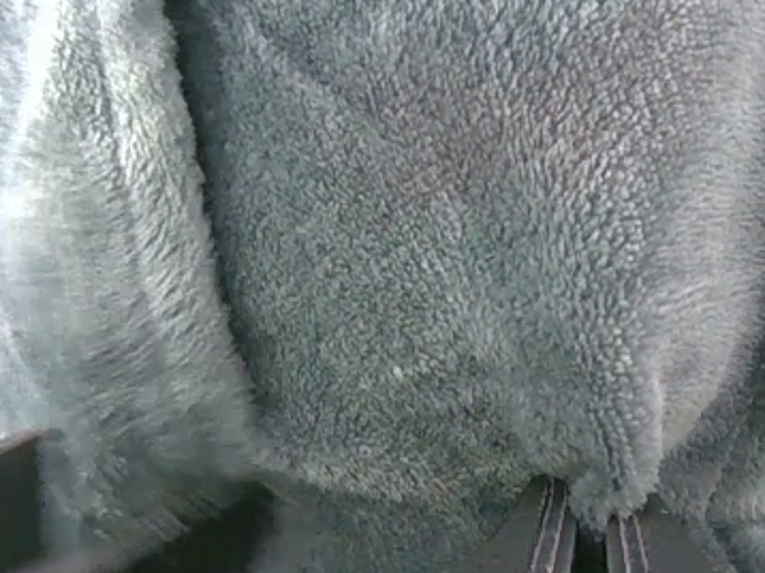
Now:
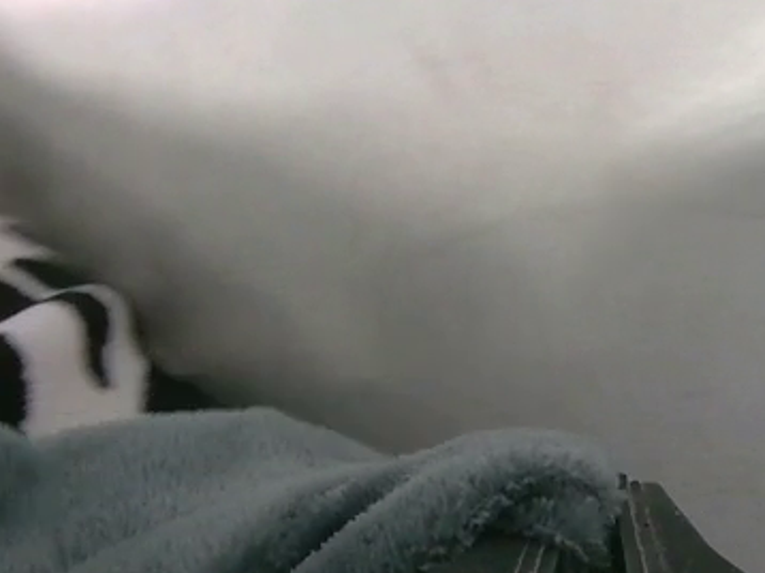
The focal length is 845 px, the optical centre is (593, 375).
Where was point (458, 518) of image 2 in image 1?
moved
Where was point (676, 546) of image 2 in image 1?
on the gripper
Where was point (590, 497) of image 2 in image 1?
moved
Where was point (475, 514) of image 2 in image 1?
moved
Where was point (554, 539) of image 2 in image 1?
on the gripper
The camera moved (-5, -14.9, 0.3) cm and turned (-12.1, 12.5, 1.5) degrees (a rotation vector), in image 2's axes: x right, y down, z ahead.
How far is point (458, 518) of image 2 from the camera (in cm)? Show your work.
Same point in image 1: it moved, so can't triangulate
Estimated depth: about 11.2 cm
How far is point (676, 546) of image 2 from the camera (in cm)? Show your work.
Same point in image 1: it moves with the camera, so can't triangulate
Estimated depth: about 10.4 cm
